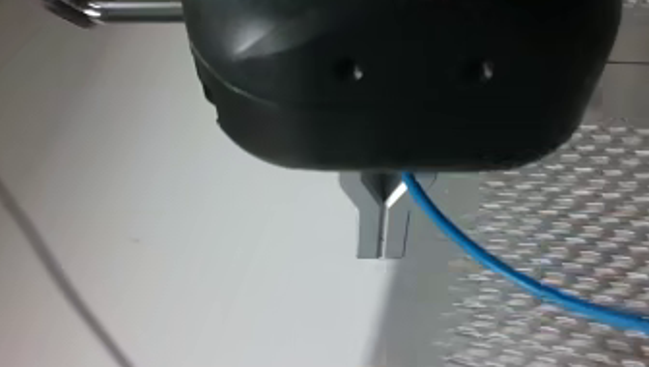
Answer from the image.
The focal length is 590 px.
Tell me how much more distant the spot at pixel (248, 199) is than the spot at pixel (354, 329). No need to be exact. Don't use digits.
eleven centimetres
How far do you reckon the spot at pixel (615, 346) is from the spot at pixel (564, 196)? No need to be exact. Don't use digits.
eleven centimetres
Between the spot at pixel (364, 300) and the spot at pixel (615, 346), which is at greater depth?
the spot at pixel (364, 300)
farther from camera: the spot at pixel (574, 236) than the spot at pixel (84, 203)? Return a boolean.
false
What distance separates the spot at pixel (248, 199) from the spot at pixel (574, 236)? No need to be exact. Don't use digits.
twenty-seven centimetres
